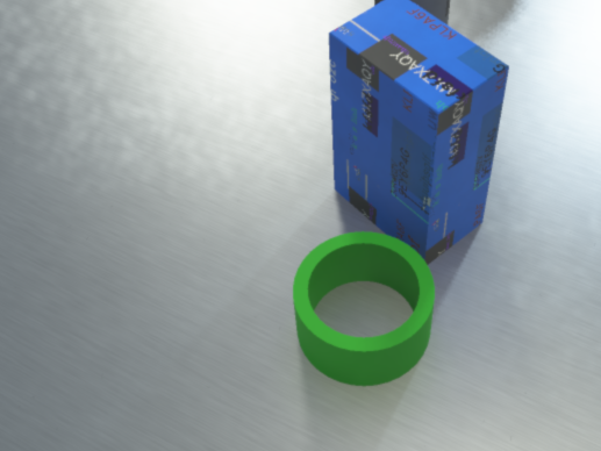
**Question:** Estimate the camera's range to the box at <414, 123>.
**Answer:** 55.7 cm

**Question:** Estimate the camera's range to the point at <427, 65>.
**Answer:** 55.4 cm

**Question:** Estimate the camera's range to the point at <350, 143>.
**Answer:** 64.3 cm

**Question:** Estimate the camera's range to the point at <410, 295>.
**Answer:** 62.9 cm

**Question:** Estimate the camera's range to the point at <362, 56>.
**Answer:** 56.3 cm

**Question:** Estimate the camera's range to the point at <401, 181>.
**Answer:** 61.3 cm

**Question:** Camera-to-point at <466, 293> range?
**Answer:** 64.4 cm

